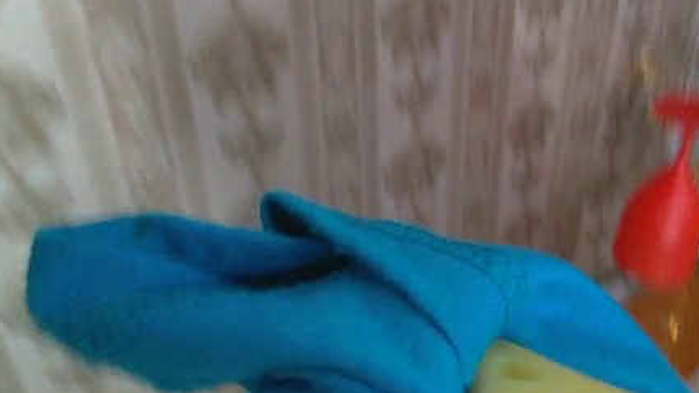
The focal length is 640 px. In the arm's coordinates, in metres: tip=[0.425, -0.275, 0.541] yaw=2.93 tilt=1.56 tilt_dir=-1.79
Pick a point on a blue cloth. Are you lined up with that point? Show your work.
Blue cloth: at (347, 320)
Where the gripper would land if lowered straight down: (451, 373)
Error right in the picture ≈ -0.013 m
Error up in the picture ≈ -0.012 m (as if seen from straight overhead; perspective puts the point's pixel above the landing spot)
Picture right, in the arm's axes = (cos(yaw), sin(yaw)) = (cos(2.93), sin(2.93)) = (-0.978, 0.210)
Picture up, in the arm's axes = (-sin(yaw), cos(yaw)) = (-0.210, -0.978)
Move = error right * picture right + error up * picture up = -0.013 * (-0.978, 0.210) + (-0.012) * (-0.210, -0.978) = (0.015, 0.009) m
New position = tip + move = (0.425, -0.275) + (0.015, 0.009) = (0.440, -0.266) m
Distance to move = sqrt(0.015^2 + 0.009^2) = 0.017 m
Lined up (within 0.02 m)? 0.017 < 0.02, so yes
